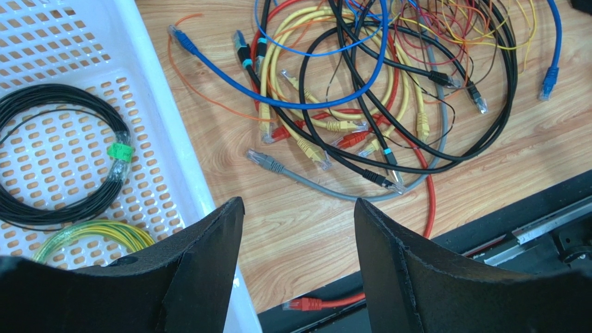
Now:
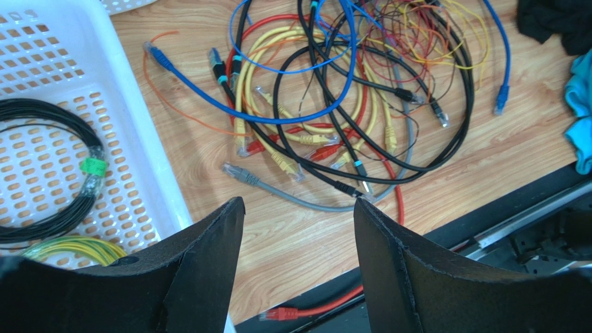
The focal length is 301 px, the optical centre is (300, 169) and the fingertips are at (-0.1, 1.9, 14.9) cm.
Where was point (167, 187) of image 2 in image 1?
[190, 173]
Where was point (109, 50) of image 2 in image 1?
[135, 35]
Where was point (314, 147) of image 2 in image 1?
[341, 134]
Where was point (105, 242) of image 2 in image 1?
[131, 227]
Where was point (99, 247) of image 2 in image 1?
[126, 232]
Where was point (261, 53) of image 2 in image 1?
[286, 36]
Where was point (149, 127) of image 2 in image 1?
[173, 115]
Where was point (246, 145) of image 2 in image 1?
[271, 132]
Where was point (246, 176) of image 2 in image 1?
[270, 164]
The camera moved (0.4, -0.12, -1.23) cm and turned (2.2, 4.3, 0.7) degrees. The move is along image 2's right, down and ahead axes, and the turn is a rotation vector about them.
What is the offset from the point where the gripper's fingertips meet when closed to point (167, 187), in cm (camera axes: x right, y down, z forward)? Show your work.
Match in image 1: (190, 173)
Lens distortion: small
Corrected for the turn = (190, 173) rotated by (-2.2, -4.3, -0.7) degrees = (164, 186)
Disparity in x = 164 - 167 = -3 px, too small to triangulate
Depth by eye ≈ 22.5 cm
Right of the camera = (x - centre x) × depth / focal length = (167 - 300) × 22.5 / 301 = -9.9 cm
Down from the camera = (y - centre y) × depth / focal length = (187 - 169) × 22.5 / 301 = 1.3 cm
Offset = (right, down, depth) - fingertips = (-9.9, 1.3, 22.5) - (-0.1, 1.9, 14.9) = (-9.8, -0.6, 7.6) cm
Would closing now pinch that exact spot? no
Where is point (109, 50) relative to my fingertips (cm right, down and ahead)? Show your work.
Match in image 1: (135, 35)
Lens distortion: small
Corrected for the turn = (135, 35) rotated by (-2.2, -4.3, -0.7) degrees = (106, 45)
Disparity in y = 45 - 50 = -5 px, too small to triangulate
Depth by eye ≈ 23.2 cm
Right of the camera ≈ -14.9 cm
Down from the camera ≈ -9.3 cm
Offset = (right, down, depth) - fingertips = (-14.9, -9.3, 23.2) - (-0.1, 1.9, 14.9) = (-14.8, -11.2, 8.3) cm
Would closing now pinch that exact spot? no
